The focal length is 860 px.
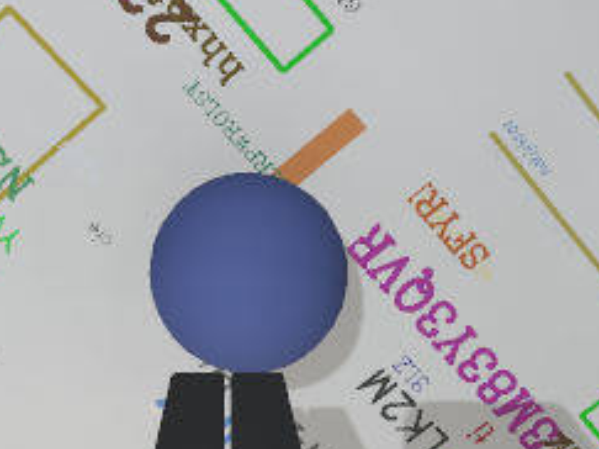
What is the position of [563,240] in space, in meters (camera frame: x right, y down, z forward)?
(0.065, 0.003, 0.221)

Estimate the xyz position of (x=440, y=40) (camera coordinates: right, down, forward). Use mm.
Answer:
(32, -42, 197)

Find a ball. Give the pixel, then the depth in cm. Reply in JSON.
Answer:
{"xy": [247, 272], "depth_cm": 16.7}

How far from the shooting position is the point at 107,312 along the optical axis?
211mm

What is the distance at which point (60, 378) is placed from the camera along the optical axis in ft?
0.708

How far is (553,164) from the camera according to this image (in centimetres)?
21.3

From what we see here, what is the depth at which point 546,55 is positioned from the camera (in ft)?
0.662

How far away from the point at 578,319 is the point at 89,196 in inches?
5.03

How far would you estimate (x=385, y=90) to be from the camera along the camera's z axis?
0.654 feet

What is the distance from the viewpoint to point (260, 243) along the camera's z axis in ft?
0.551

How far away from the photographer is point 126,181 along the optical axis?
0.199m

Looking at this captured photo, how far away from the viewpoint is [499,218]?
0.709 ft
